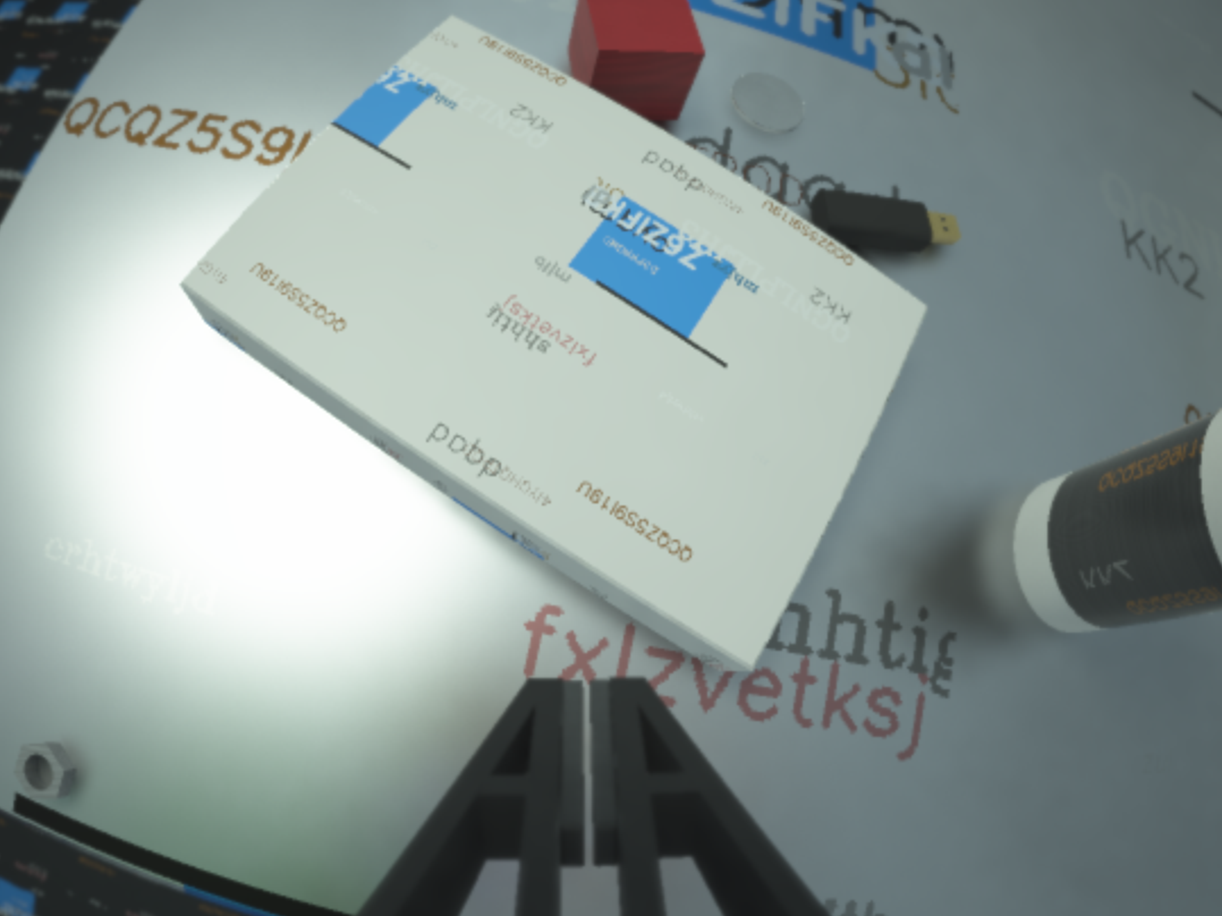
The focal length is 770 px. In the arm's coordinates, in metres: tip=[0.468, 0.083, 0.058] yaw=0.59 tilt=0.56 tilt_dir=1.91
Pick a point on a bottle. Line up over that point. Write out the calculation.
Bottle: at (1220, 511)
Where the gripper would land: (532, 682)
Error right in the image ≈ 0.135 m
Error up in the image ≈ 0.023 m
Image right, in the arm's axes = (cos(yaw), sin(yaw)) = (cos(0.59), sin(0.59)) = (0.831, 0.556)
Image up, in the arm's axes = (-sin(yaw), cos(yaw)) = (-0.556, 0.831)
Move = error right × image right + error up × image up = 0.135 × (0.831, 0.556) + 0.023 × (-0.556, 0.831) = (0.099, 0.094) m
New position = tip + move = (0.468, 0.083) + (0.099, 0.094) = (0.567, 0.177) m
Length of the move = √(0.099² + 0.094²) = 0.137 m
Lined up before the move (within 0.02 m)? 0.137 ≥ 0.02, so no
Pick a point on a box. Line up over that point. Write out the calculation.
Box: at (572, 332)
Where the gripper would land: (532, 682)
Error right in the image ≈ 0.006 m
Error up in the image ≈ 0.074 m
Image right, in the arm's axes = (cos(yaw), sin(yaw)) = (cos(0.59), sin(0.59)) = (0.831, 0.556)
Image up, in the arm's axes = (-sin(yaw), cos(yaw)) = (-0.556, 0.831)
Move = error right × image right + error up × image up = 0.006 × (0.831, 0.556) + 0.074 × (-0.556, 0.831) = (-0.036, 0.065) m
New position = tip + move = (0.468, 0.083) + (-0.036, 0.065) = (0.432, 0.148) m
Length of the move = √((-0.036)² + 0.065²) = 0.074 m
Lined up before the move (within 0.02 m)? 0.074 ≥ 0.02, so no
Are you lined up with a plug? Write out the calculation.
Plug: at (880, 221)
Where the gripper would land: (532, 682)
Error right in the image ≈ 0.098 m
Error up in the image ≈ 0.122 m
Image right, in the arm's axes = (cos(yaw), sin(yaw)) = (cos(0.59), sin(0.59)) = (0.831, 0.556)
Image up, in the arm's axes = (-sin(yaw), cos(yaw)) = (-0.556, 0.831)
Move = error right × image right + error up × image up = 0.098 × (0.831, 0.556) + 0.122 × (-0.556, 0.831) = (0.014, 0.156) m
New position = tip + move = (0.468, 0.083) + (0.014, 0.156) = (0.482, 0.239) m
Length of the move = √(0.014² + 0.156²) = 0.157 m
Lined up (within 0.02 m)? 0.157 ≥ 0.02, so no
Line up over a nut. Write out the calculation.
Nut: at (32, 776)
Where the gripper would land: (532, 682)
Error right in the image ≈ -0.119 m
Error up in the image ≈ -0.030 m
Image right, in the arm's axes = (cos(yaw), sin(yaw)) = (cos(0.59), sin(0.59)) = (0.831, 0.556)
Image up, in the arm's axes = (-sin(yaw), cos(yaw)) = (-0.556, 0.831)
Move = error right × image right + error up × image up = -0.119 × (0.831, 0.556) + (-0.030) × (-0.556, 0.831) = (-0.082, -0.091) m
New position = tip + move = (0.468, 0.083) + (-0.082, -0.091) = (0.386, -0.008) m
Length of the move = √((-0.082)² + (-0.091)²) = 0.122 m
Lined up before the move (within 0.02 m)? 0.122 ≥ 0.02, so no
